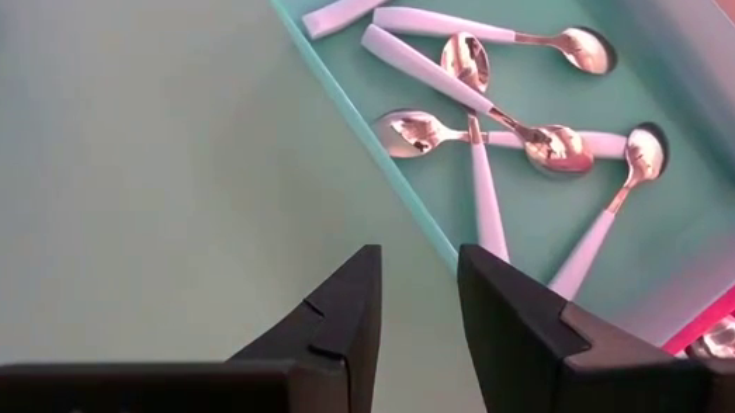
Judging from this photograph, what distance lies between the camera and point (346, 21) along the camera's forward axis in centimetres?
27.1

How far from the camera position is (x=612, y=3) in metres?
0.276

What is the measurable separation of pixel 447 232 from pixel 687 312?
0.122m

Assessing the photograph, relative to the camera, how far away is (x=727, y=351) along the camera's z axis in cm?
23.8

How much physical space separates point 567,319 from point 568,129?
0.727ft

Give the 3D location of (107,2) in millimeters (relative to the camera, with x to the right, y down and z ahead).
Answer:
(-158, -125, 282)

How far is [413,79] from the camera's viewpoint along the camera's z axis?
0.276 m

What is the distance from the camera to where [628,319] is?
0.249 m

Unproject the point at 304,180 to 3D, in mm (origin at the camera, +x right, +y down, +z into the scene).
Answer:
(-36, -15, 269)

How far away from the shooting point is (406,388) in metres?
0.254

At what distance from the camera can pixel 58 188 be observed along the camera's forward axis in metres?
0.266

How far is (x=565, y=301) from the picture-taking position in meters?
0.076

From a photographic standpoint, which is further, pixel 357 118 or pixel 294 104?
pixel 294 104

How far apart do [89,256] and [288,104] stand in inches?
5.50

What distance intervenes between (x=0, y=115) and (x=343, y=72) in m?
0.199

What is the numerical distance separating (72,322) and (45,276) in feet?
0.098

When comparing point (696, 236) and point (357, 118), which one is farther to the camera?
point (696, 236)

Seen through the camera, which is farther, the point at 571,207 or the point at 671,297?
the point at 571,207

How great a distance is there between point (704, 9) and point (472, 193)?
156 millimetres

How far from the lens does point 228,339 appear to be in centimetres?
25.6

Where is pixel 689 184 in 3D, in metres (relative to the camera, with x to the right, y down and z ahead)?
(0.196, -0.013, 0.270)
